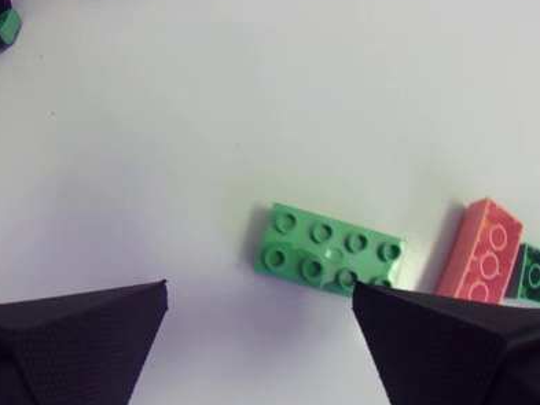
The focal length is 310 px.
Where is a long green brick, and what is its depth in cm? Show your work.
Pixel: (330, 247)
Edges: (320, 288), (339, 220)
Size in pixels = √((339 − 320)² + (288 − 220)²) = 71 px
Real size ≈ 3.1 cm
Distance = focal length × real size ÷ size in pixels = 310 × 3.1 ÷ 71 = 13.5 cm
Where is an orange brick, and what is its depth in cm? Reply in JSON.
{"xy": [485, 254], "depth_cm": 12.6}
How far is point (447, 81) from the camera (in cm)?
16.7
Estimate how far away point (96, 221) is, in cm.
15.3
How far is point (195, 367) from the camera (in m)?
0.139
